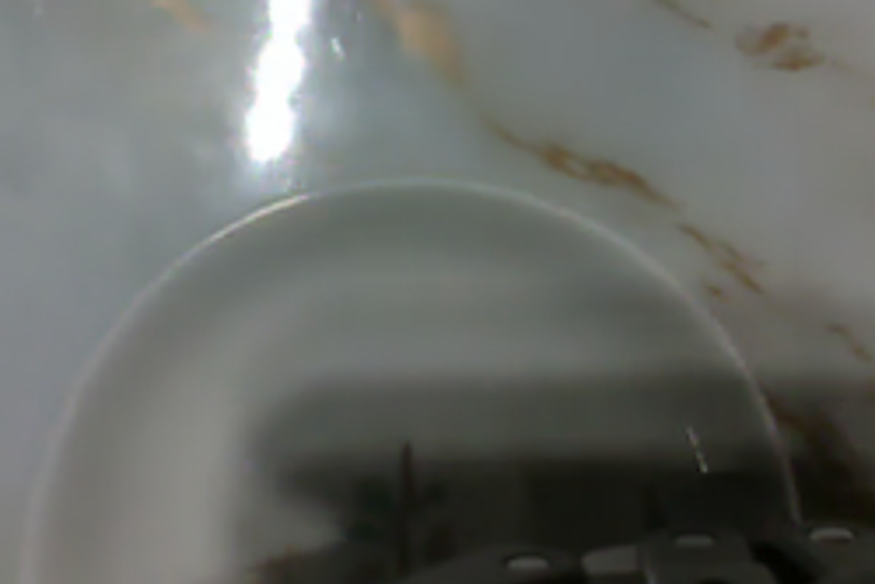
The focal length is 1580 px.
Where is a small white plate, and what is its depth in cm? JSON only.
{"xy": [407, 330], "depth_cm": 21.5}
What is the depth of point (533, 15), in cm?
23.1
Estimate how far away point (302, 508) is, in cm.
21.3
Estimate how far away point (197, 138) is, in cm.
22.5
